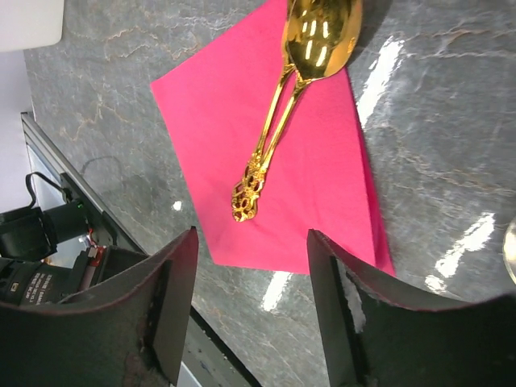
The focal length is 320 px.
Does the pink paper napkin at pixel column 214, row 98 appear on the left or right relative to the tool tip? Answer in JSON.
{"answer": "left"}

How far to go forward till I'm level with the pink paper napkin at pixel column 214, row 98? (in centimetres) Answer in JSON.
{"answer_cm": 16}

